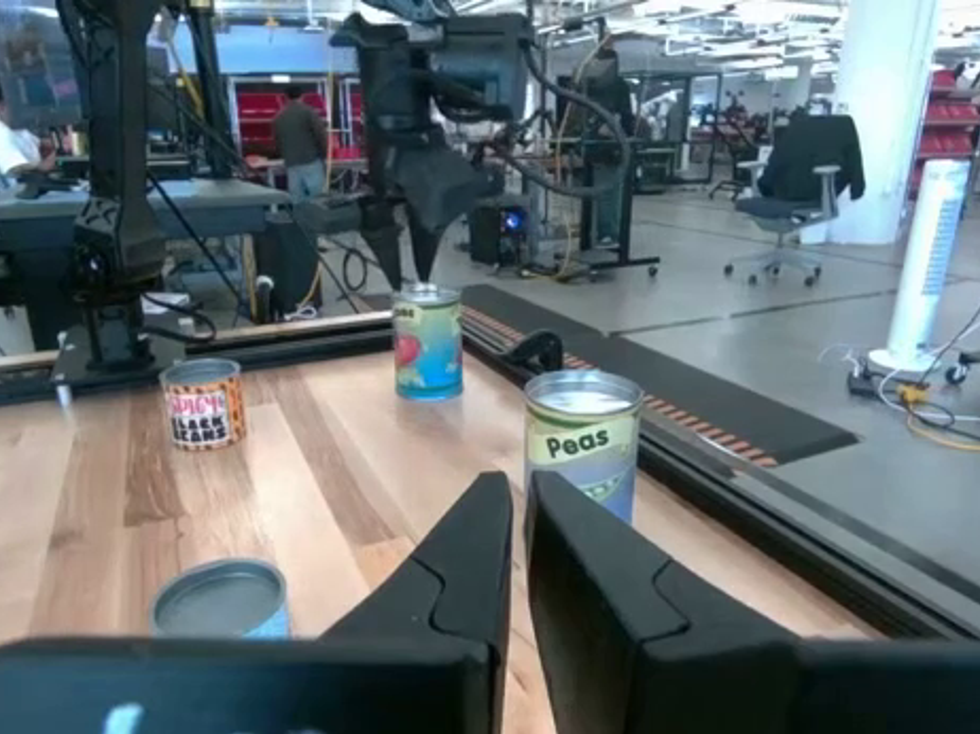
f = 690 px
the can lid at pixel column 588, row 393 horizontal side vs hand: right
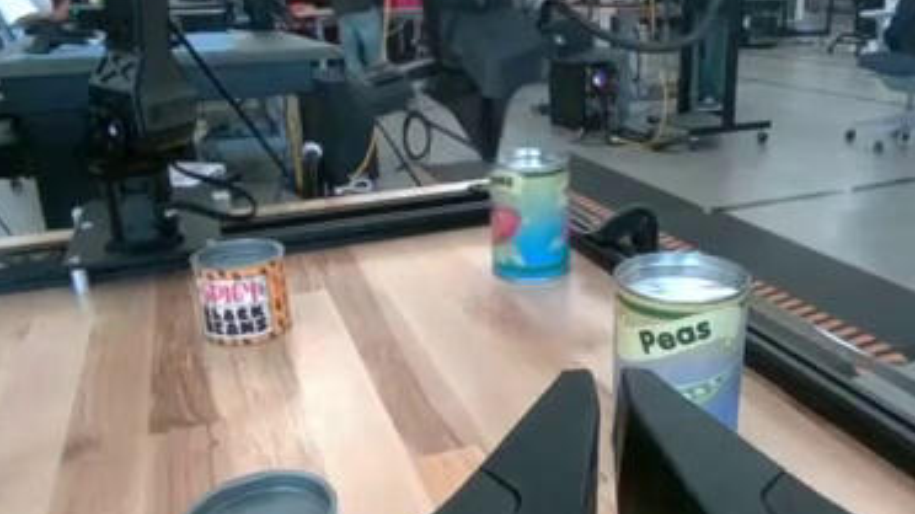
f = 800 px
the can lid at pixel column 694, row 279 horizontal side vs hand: right
